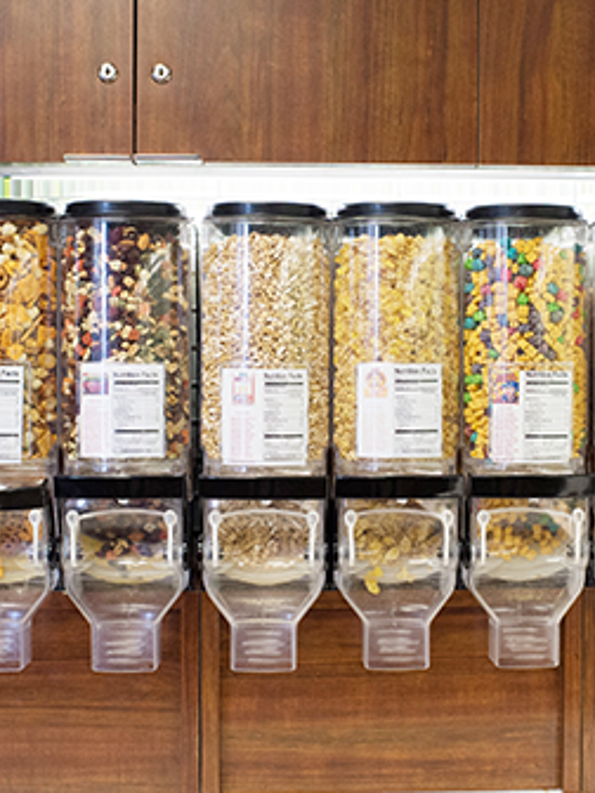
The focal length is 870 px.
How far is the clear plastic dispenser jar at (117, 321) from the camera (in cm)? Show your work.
Edges: (125, 202), (125, 474)
Real size ~ 36.7 cm
Apparent size = 474 - 202 = 272 px
Distance from the camera = focal length * real size / apparent size = 870 * 36.7 / 272 = 117.4 cm
